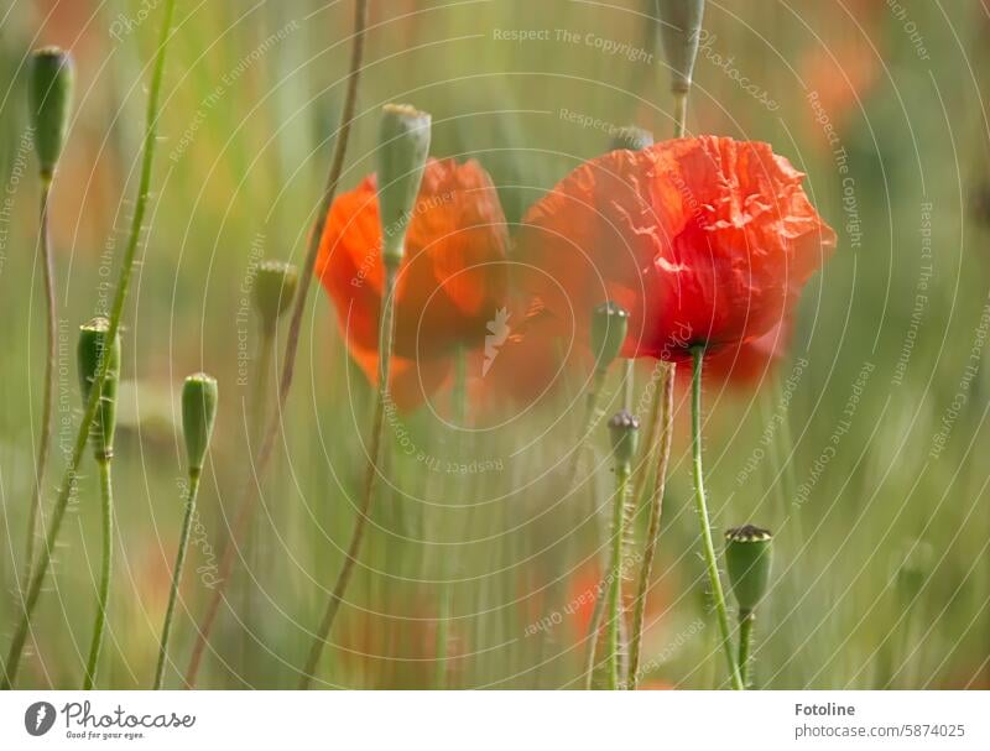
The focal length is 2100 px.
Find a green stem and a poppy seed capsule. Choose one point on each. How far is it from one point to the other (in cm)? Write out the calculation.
Green stem: pixel (366, 485), depth ≈ 30.9 cm
Poppy seed capsule: pixel (400, 173), depth ≈ 29.1 cm
Difference across the image ≈ 4.5 cm
Depth difference = 30.9 - 29.1 = 1.8 cm
Distance = √(difference across the image² + depth difference²) = √(4.5² + 1.8²) = 4.8 cm
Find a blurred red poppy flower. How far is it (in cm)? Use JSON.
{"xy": [677, 243], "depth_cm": 28.8}
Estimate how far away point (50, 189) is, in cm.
30.3
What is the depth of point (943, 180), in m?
0.342
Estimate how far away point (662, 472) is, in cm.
31.2
